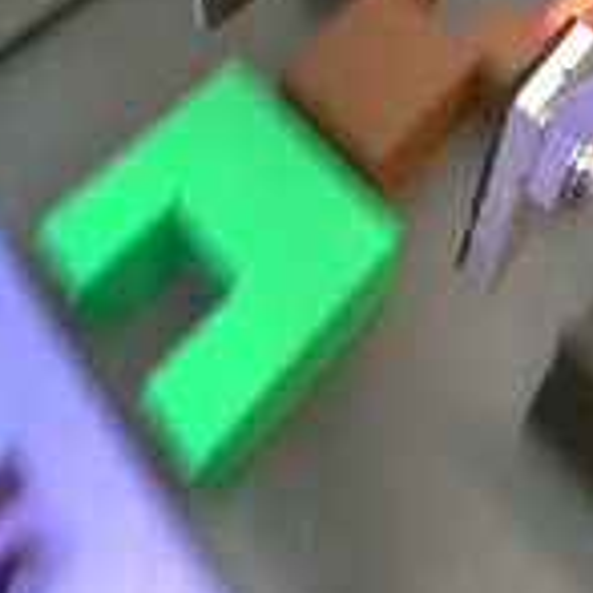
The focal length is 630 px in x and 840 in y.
What distance is the spot at (276, 264) from the camera at?
Answer: 9.3in.
Tell me the distance from the camera to the spot at (490, 22).
Answer: 11.2in.
How much farther from the viewer is the spot at (163, 98) than the spot at (437, 510)?
Answer: 3.2in.
Depth-wise, how much farther is the spot at (272, 86) than the spot at (332, 227)?
Answer: 2.8in.
Tell me how far it is between the spot at (409, 478) and the spot at (332, 227).
Answer: 3.0in.
